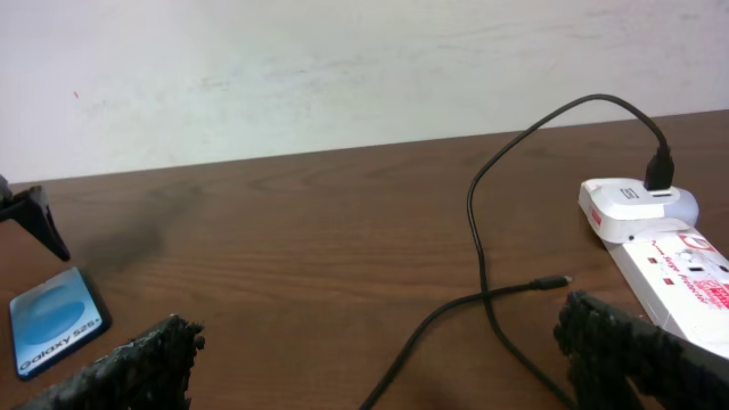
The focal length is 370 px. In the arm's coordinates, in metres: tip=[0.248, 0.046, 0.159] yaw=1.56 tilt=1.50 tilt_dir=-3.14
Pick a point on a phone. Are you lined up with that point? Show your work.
Phone: pixel (59, 313)
Spot straight below the gripper: below the picture
Gap right in the picture ≈ -0.345 m
Gap up in the picture ≈ 0.210 m
Picture right, in the arm's axes = (cos(yaw), sin(yaw)) = (cos(1.56), sin(1.56)) = (0.011, 1.000)
Picture up, in the arm's axes = (-sin(yaw), cos(yaw)) = (-1.000, 0.011)
Move = gap right × picture right + gap up × picture up = -0.345 × (0.011, 1.000) + 0.210 × (-1.000, 0.011) = (-0.214, -0.343) m
Goal = tip + move = (0.248, 0.046) + (-0.214, -0.343) = (0.034, -0.297) m
Distance to move = √((-0.214)² + (-0.343)²) = 0.404 m
Lined up (within 0.02 m)? 0.404 ≥ 0.02, so no
